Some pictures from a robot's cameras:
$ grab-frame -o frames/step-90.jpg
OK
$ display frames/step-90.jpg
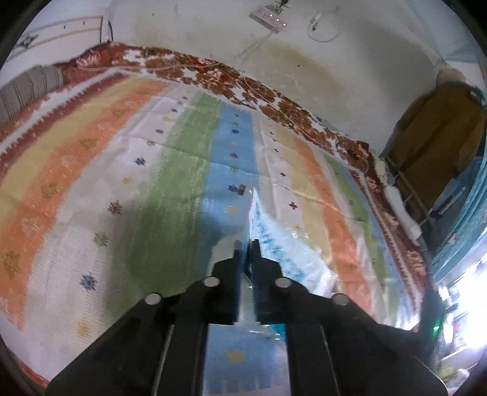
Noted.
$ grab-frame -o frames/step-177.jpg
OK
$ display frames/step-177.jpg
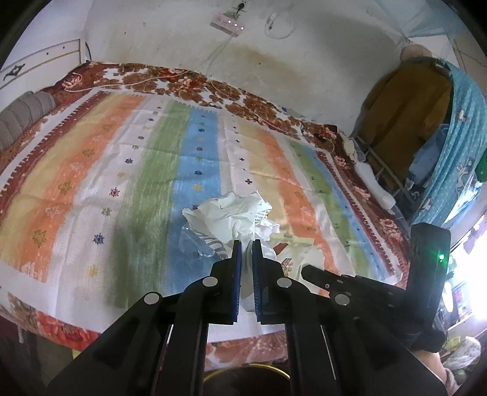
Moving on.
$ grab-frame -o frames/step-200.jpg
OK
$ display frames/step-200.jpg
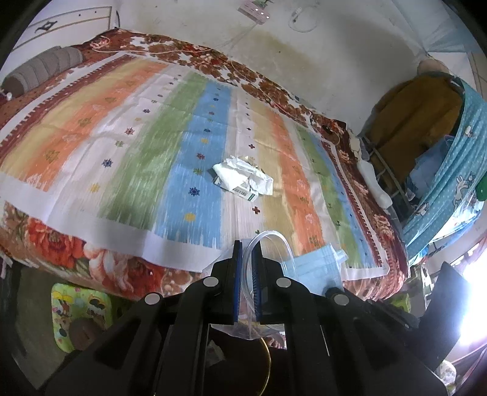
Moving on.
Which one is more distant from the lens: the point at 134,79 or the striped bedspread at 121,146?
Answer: the point at 134,79
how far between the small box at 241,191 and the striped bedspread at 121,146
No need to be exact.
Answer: roughly 283 millimetres
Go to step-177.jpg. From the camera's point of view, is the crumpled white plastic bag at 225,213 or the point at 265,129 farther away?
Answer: the point at 265,129
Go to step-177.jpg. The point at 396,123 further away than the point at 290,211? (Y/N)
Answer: Y
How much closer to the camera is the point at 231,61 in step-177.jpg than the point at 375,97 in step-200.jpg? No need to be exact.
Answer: 151 millimetres
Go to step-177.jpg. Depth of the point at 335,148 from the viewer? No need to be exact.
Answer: roughly 1135 millimetres
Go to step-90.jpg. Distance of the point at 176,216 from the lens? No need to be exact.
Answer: roughly 268 millimetres
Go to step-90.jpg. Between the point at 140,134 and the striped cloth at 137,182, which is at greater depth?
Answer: the point at 140,134
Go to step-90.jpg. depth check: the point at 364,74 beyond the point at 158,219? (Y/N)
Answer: Y
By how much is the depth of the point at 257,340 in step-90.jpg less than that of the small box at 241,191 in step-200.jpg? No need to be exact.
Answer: 212 millimetres
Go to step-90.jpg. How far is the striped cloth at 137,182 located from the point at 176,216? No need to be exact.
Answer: roughly 91 millimetres
